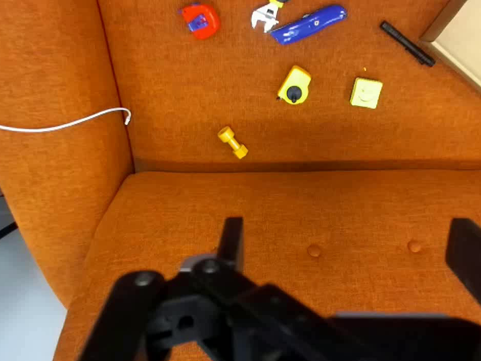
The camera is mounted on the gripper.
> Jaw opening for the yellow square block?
53 mm
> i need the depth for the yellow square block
729 mm
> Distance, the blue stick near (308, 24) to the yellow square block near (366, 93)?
169 mm
